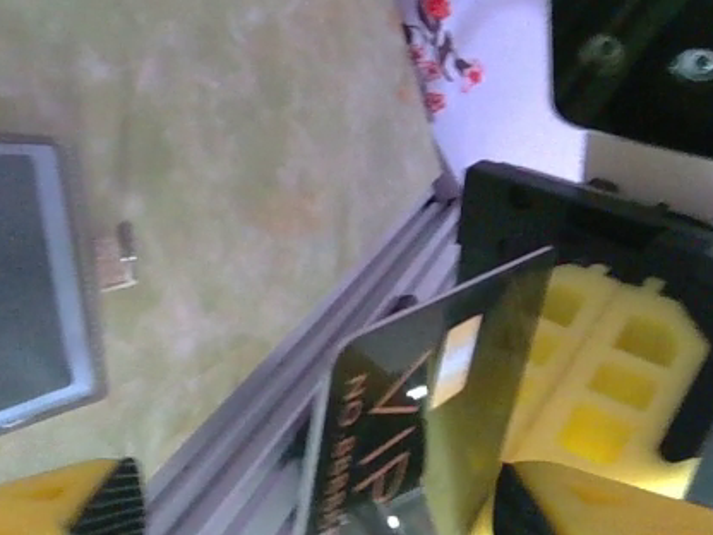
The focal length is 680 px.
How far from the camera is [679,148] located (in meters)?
0.149

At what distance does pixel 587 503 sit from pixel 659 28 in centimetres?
9.5

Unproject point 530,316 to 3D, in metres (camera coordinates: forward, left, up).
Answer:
(0.103, -0.026, -0.007)

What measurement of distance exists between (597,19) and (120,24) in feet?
0.762

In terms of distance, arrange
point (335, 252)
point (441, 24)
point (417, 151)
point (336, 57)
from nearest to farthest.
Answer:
point (335, 252), point (336, 57), point (417, 151), point (441, 24)

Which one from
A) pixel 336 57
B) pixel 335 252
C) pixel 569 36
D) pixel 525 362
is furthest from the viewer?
pixel 336 57

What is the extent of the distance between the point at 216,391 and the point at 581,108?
230mm

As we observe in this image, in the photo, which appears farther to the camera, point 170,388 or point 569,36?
point 170,388

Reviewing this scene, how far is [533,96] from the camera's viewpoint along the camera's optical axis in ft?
2.185

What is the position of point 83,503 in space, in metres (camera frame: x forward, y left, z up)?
(0.073, 0.030, -0.026)

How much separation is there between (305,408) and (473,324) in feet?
1.038

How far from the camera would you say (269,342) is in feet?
1.228

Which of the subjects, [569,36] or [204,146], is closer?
[569,36]

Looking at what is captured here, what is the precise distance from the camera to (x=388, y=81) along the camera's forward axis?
1.899ft

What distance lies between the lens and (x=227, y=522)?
0.326 m

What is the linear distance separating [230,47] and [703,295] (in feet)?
0.995

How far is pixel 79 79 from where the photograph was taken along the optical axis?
0.272 m

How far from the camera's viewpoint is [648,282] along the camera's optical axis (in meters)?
0.143

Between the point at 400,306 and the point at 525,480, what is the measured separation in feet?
1.510

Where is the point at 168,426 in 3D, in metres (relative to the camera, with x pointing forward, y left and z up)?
(0.295, 0.083, -0.070)

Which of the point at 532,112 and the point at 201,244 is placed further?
the point at 532,112

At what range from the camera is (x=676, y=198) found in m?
0.169

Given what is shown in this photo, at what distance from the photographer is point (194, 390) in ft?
1.026
